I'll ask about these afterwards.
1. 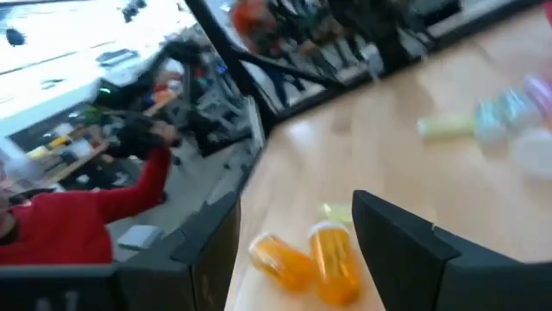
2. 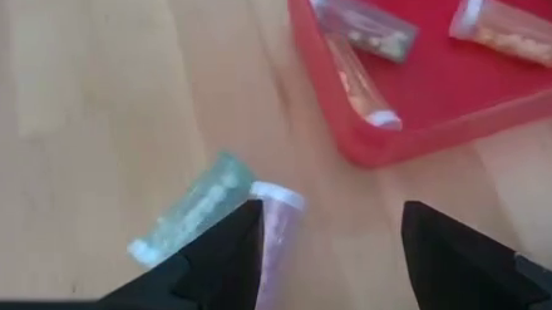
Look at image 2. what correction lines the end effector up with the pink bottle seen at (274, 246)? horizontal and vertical It needs 0.021 m left and 0.046 m down.
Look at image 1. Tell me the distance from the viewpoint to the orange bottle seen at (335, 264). Its depth is about 0.253 m.
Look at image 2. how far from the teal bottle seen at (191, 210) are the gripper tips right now Looks like 0.098 m.
